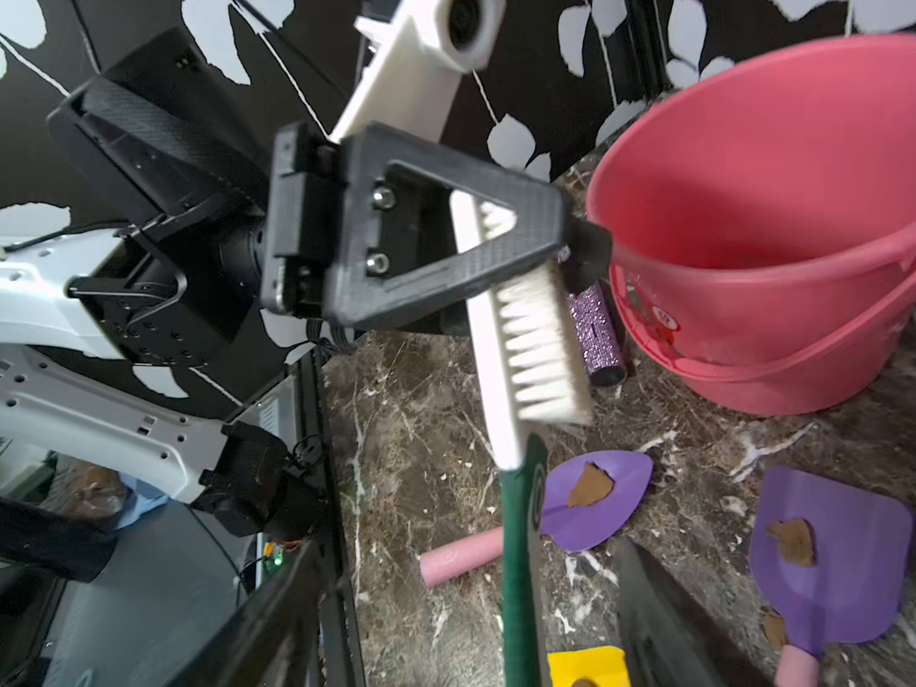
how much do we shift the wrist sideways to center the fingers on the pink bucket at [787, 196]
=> 262 millimeters right.
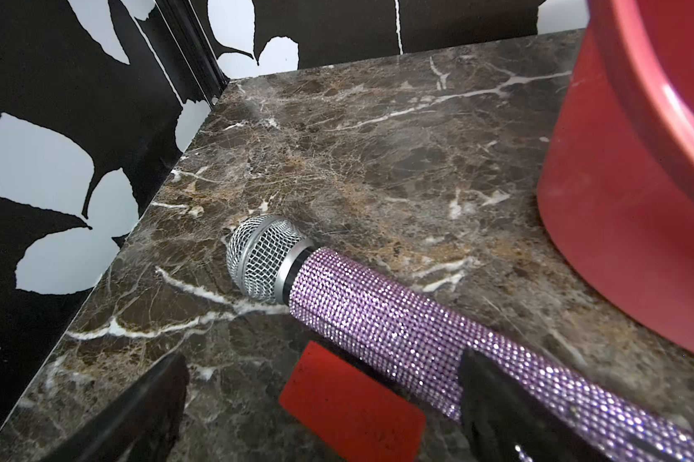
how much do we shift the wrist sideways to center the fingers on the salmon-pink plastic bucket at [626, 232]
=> 129 millimeters right.
